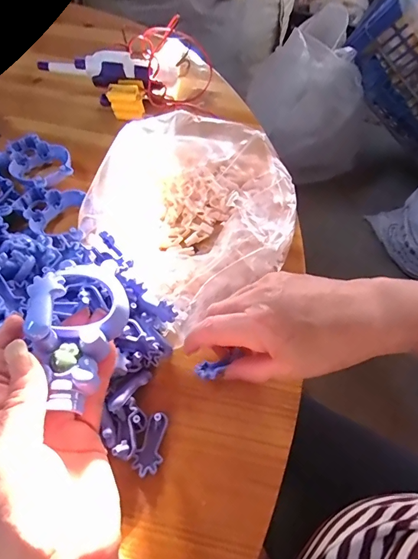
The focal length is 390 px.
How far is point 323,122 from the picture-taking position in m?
1.29

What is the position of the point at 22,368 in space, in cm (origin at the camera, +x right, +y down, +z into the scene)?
(-9.4, 4.5, 19.5)

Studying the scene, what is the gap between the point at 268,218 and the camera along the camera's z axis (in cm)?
36.1

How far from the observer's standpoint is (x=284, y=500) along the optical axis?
0.49m

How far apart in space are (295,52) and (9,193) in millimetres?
1033

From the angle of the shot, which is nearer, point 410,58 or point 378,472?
point 378,472

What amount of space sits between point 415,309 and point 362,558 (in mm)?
205

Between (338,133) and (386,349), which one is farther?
(338,133)

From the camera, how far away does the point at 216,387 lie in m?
0.30

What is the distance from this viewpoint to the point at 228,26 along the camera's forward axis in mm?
1061

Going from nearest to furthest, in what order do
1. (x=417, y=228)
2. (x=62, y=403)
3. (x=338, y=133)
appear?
1. (x=62, y=403)
2. (x=417, y=228)
3. (x=338, y=133)

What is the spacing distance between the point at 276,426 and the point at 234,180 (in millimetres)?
238

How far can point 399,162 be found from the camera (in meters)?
1.32

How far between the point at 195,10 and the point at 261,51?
11.46 inches

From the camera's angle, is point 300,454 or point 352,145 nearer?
point 300,454

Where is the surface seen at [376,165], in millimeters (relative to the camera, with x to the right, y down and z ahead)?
(596, -403, 1361)

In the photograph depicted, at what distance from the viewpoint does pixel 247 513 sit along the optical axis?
9.91 inches

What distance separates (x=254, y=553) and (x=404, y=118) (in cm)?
139.7

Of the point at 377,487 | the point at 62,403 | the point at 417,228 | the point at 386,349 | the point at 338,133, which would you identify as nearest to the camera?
the point at 62,403

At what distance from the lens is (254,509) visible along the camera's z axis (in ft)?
0.83

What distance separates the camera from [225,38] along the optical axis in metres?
1.08

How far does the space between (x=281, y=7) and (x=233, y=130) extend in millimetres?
1050

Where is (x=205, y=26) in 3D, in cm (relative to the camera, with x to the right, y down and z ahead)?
(-0.9, -69.2, 103.7)
